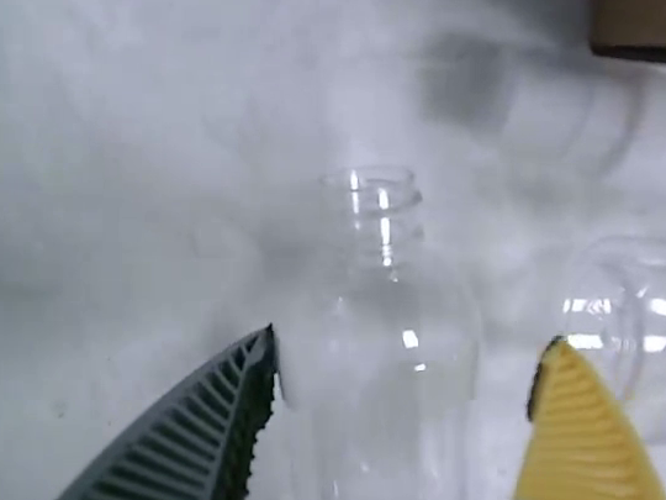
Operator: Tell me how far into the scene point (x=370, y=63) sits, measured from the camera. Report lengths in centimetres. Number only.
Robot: 12.0
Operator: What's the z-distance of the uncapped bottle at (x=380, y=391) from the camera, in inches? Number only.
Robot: 5.4
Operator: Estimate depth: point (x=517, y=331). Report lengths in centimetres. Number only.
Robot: 13.9
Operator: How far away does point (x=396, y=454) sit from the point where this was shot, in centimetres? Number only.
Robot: 14.2
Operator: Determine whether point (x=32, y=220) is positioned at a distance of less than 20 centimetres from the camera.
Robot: yes
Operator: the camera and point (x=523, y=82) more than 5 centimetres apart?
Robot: yes
